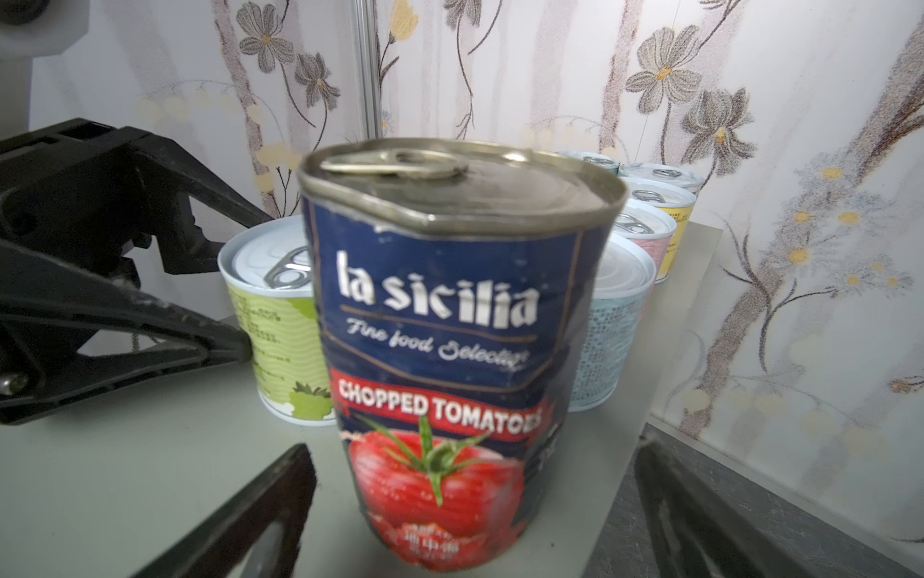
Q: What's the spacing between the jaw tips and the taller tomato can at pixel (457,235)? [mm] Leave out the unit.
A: 72
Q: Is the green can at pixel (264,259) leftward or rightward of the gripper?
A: left
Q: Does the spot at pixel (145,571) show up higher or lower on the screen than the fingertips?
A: lower
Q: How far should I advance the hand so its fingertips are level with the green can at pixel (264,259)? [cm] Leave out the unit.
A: 5.5
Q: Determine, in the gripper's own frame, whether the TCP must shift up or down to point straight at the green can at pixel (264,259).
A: up
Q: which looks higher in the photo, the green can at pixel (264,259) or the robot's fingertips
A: the green can at pixel (264,259)
